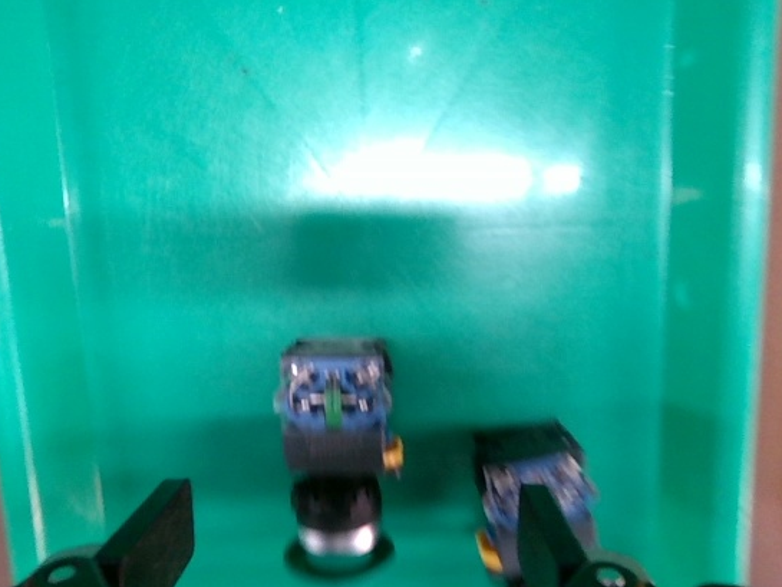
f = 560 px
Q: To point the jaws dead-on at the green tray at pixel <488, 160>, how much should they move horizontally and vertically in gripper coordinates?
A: Right: 42 mm, then up: 103 mm
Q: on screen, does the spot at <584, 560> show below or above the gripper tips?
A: Below
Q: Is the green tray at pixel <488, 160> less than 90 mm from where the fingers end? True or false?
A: False
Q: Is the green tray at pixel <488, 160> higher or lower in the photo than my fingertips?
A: Higher
